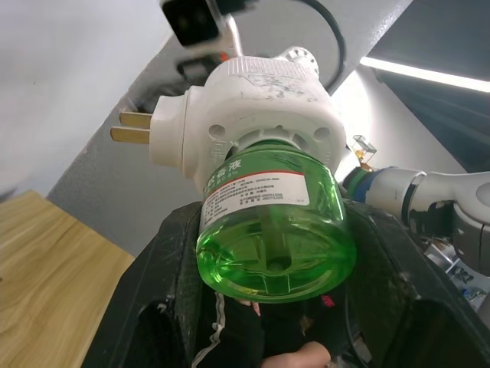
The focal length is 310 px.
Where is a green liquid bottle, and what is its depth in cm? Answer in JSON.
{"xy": [276, 244], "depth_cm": 7.4}
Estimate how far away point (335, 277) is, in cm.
8.2
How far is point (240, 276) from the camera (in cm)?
8.1
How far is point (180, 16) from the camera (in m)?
0.211
